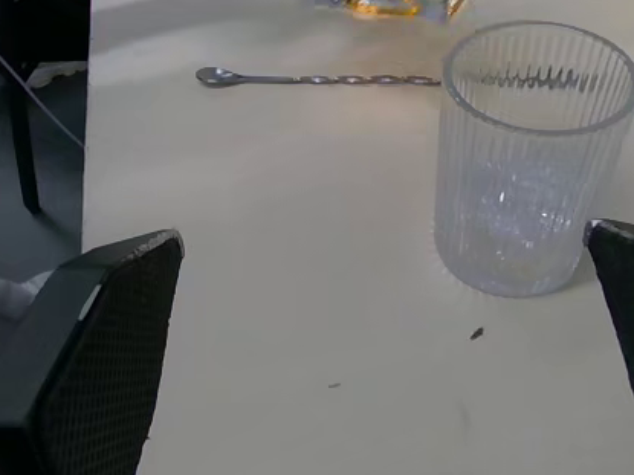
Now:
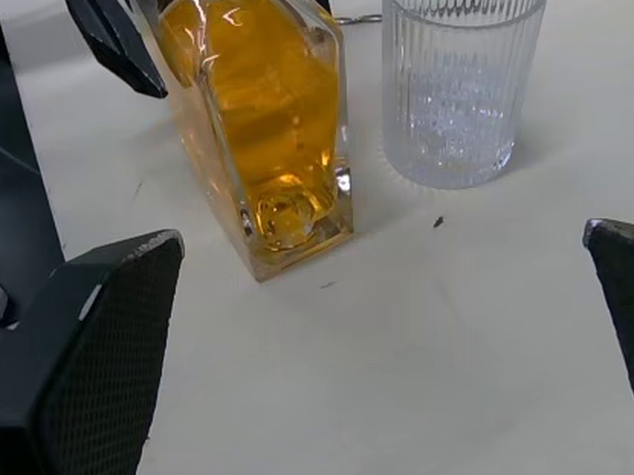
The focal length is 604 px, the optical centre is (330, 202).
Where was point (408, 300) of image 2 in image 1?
[422, 420]
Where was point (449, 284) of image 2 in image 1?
[474, 412]
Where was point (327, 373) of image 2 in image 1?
out of view
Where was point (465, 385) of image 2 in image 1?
out of view
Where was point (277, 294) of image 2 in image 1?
[280, 382]
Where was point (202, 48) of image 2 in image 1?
moved
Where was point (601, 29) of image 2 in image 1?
out of view
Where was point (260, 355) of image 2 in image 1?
[245, 451]
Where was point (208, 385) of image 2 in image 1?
[183, 474]
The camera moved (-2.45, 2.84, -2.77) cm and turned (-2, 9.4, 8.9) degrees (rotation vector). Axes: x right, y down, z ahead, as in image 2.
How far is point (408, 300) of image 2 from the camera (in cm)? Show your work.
In image 1: (422, 420)
Lens distortion: small
Corrected for the turn = (422, 420) rotated by (2, -9.4, -8.9) degrees = (352, 385)
Parallax in y = 385 − 300 = 85 px
Pixels from centre = 385 − 202 = 183 px
Depth = (focal length × move down − pixels from centre × move ahead) ÷ parallax = (604 × 2.84 − 183 × (-2.77)) ÷ 85 = (1715.36 − (-506.91)) ÷ 85 = 2222.27 ÷ 85 = 26.1 cm
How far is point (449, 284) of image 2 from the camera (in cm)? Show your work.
In image 1: (474, 412)
Lens distortion: small
Corrected for the turn = (474, 412) rotated by (2, -9.4, -8.9) degrees = (399, 367)
Parallax in y = 367 − 284 = 83 px
Pixels from centre = 367 − 202 = 165 px
Depth = (focal length × move down − pixels from centre × move ahead) ÷ parallax = (604 × 2.84 − 165 × (-2.77)) ÷ 83 = (1715.36 − (-457.05)) ÷ 83 = 2172.41 ÷ 83 = 26.2 cm
